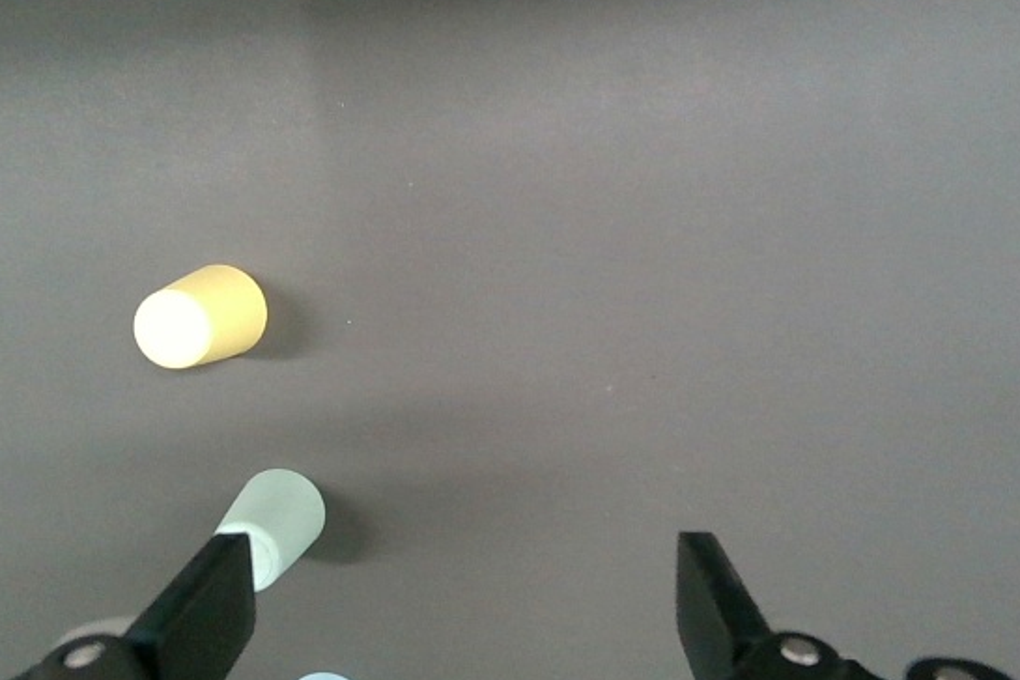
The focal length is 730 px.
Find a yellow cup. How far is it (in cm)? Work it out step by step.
Pixel: (208, 318)
Opposite edges: (137, 338), (262, 297)
Apparent size = sqrt((262 - 137)^2 + (338 - 297)^2) = 132 px
Physical size: about 9.9 cm
Depth = focal length * physical size / apparent size = 730 * 9.9 / 132 = 54.8 cm
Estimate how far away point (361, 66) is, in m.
0.56
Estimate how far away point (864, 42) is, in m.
0.54
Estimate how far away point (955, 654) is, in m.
0.61
